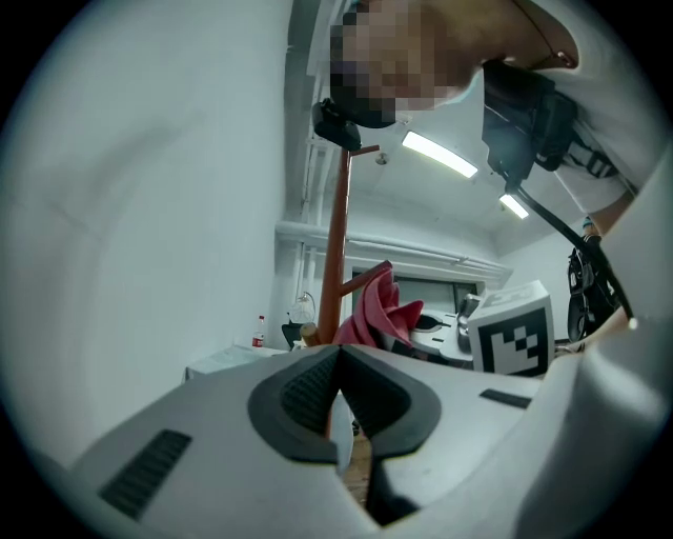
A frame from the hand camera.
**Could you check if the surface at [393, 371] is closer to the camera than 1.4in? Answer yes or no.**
No.

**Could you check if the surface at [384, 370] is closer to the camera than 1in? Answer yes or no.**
No.

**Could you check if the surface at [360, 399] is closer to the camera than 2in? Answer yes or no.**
No.

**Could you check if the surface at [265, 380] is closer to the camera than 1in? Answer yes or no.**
No.

